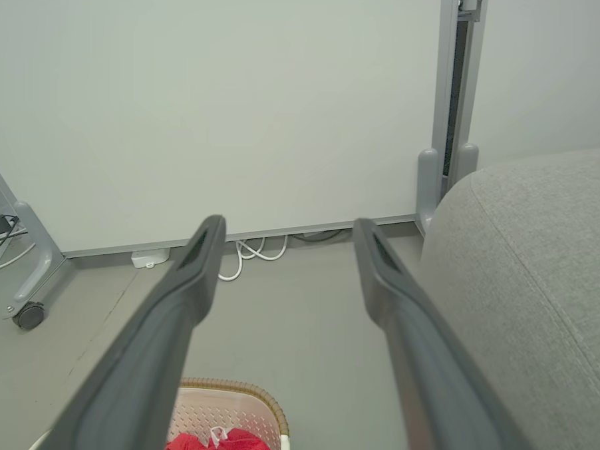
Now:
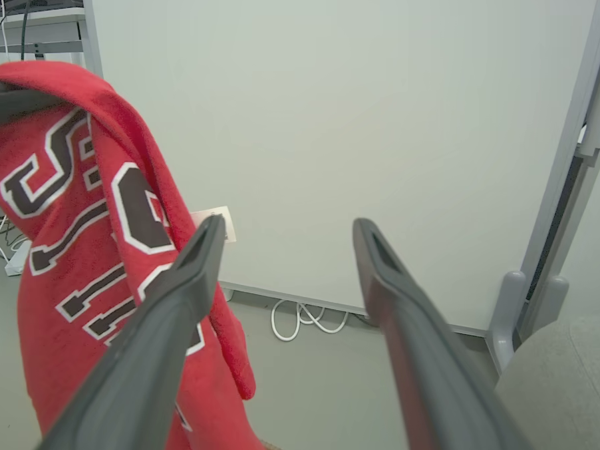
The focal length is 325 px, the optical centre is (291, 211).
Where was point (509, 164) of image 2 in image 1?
[397, 37]
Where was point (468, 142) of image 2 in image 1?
[352, 22]
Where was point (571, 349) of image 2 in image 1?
[472, 200]
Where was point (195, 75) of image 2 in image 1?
[26, 14]
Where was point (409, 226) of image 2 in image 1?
[317, 131]
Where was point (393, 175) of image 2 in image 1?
[286, 79]
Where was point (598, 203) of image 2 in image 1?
[489, 59]
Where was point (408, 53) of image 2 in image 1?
out of view
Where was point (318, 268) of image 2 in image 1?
[242, 200]
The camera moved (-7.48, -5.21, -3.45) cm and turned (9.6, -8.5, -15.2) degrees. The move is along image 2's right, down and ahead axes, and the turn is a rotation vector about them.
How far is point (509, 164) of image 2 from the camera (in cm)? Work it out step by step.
In image 1: (397, 37)
Lens distortion: small
With the camera's turn undone = (397, 37) rotated by (-9.6, 8.5, 15.2) degrees = (480, 131)
Shift in y = 131 − 164 = -33 px
Pixels from centre = 131 − 211 = -80 px
Depth = (focal length × move down − pixels from centre × move ahead) / shift = (325 × (-5.21) − (-80) × (-3.45)) / (-33) = (-1693.25 − 276) / (-33) = -1969.25 / (-33) = 59.7 cm
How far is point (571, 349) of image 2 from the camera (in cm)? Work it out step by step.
In image 1: (472, 200)
Lens distortion: too large to triangulate
Depth ≈ 35.3 cm
